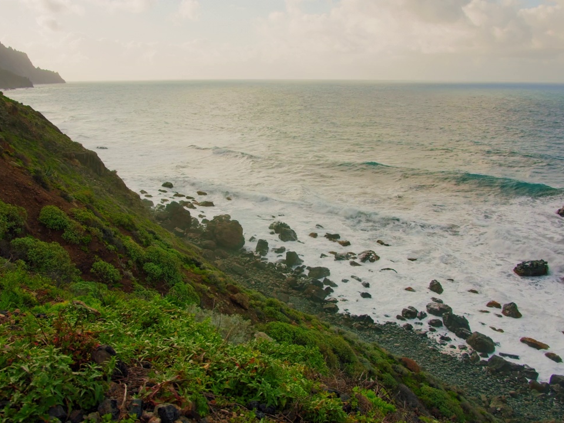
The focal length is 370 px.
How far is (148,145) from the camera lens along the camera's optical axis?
4486 centimetres

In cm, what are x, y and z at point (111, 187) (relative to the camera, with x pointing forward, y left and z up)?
(1949, 937, 131)

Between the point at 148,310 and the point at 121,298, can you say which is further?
the point at 121,298

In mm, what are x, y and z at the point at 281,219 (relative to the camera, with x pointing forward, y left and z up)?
(24964, 119, -537)

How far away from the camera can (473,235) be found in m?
23.6

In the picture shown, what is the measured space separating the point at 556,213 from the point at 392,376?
2252cm

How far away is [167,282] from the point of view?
1008 centimetres

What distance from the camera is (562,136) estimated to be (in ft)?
181

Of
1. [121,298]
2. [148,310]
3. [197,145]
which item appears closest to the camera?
[148,310]

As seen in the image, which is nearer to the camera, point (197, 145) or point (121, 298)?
point (121, 298)

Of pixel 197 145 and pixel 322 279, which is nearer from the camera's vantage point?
pixel 322 279

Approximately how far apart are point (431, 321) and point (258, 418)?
14.4 metres

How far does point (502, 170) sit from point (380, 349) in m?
30.7

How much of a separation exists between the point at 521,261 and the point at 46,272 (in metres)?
22.6

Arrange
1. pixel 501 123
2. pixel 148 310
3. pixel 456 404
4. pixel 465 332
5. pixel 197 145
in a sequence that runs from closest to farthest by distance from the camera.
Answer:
pixel 148 310
pixel 456 404
pixel 465 332
pixel 197 145
pixel 501 123

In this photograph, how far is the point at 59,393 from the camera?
114 inches

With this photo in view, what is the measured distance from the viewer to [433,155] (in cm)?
4298

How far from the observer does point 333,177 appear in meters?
34.9

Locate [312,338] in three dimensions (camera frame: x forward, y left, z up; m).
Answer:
(10.03, -0.81, -3.45)

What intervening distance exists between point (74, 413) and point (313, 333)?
27.5 feet

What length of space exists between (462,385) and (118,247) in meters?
12.5

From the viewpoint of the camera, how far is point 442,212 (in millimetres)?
27073

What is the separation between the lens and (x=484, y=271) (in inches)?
787
